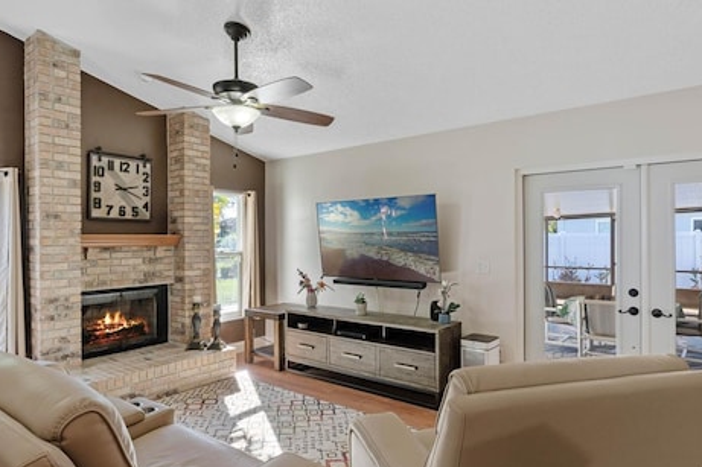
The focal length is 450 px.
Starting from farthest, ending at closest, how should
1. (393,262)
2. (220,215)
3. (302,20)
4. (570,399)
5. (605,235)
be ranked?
(220,215) → (393,262) → (605,235) → (302,20) → (570,399)

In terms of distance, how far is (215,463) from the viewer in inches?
73.2

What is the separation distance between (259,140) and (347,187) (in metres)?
1.16

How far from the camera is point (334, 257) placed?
16.1 ft

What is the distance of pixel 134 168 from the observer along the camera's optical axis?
4.50 metres

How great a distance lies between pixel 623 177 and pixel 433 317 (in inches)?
74.9

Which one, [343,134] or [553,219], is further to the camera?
[343,134]

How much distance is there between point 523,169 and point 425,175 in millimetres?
940

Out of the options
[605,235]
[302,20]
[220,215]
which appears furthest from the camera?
[220,215]

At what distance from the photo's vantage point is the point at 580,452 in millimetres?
1294

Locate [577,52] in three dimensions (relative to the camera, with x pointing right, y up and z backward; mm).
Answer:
(1444, 1154, -2942)

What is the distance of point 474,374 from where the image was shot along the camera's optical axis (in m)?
1.27

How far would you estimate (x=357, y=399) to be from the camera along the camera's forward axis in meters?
3.98

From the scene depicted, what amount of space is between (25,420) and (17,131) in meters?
3.72

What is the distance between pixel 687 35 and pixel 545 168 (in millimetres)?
1324

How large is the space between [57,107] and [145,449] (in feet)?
10.1

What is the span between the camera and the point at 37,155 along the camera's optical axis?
3.66 metres

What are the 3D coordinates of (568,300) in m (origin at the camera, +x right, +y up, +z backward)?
(1.79, -0.55, -3.77)

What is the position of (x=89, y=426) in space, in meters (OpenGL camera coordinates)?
(-0.57, -0.42, -0.98)

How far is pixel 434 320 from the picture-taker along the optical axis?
13.6ft

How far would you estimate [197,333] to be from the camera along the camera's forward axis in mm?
4567

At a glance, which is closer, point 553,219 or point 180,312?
point 553,219
